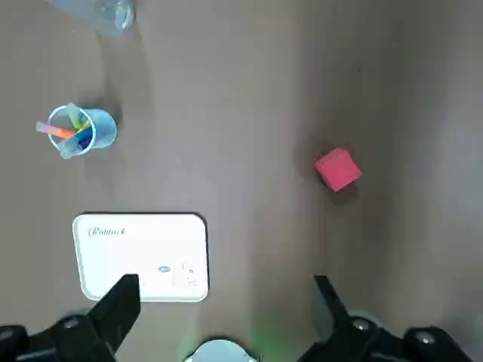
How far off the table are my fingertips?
About 48.4 cm
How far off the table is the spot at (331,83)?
About 0.0 cm
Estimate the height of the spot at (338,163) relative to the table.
About 6.6 cm
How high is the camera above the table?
About 62.5 cm
